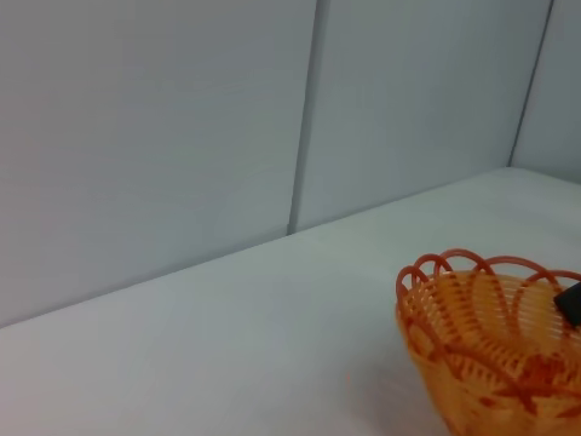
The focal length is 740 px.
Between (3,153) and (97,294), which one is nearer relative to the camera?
(3,153)

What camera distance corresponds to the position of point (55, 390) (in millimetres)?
370

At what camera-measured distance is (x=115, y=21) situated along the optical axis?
40.4 cm

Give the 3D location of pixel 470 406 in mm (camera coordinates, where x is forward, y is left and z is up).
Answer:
(326, -78, -82)

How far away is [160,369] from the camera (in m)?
0.399

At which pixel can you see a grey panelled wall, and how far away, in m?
(128, 96), 0.428 m

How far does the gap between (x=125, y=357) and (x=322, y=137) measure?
26.0 centimetres

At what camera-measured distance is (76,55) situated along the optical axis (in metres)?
0.393

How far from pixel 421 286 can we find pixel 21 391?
0.212m

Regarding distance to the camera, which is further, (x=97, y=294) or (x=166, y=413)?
(x=97, y=294)

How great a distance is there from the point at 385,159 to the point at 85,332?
1.139 ft

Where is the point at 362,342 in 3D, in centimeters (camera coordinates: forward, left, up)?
(45.6, -4.4, -7.6)

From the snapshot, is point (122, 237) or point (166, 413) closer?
point (166, 413)

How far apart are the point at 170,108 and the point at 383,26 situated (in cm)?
22.4

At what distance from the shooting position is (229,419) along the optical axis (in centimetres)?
36.7

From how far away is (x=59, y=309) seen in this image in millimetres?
443

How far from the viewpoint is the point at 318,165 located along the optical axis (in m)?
0.599

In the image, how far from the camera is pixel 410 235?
0.639 meters
